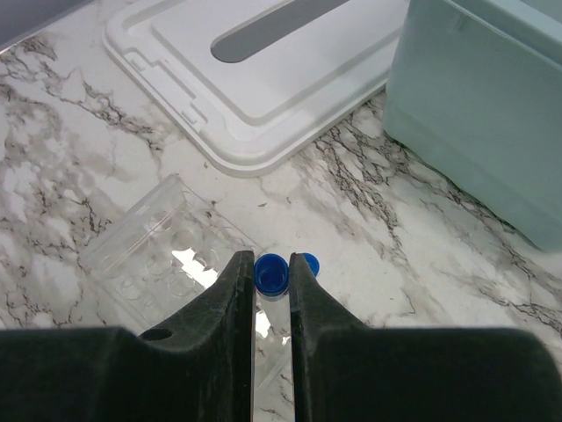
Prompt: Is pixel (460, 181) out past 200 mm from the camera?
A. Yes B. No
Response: A

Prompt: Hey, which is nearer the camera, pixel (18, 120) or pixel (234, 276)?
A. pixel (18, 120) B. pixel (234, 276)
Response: B

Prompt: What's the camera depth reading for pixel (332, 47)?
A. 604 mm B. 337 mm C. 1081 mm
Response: B

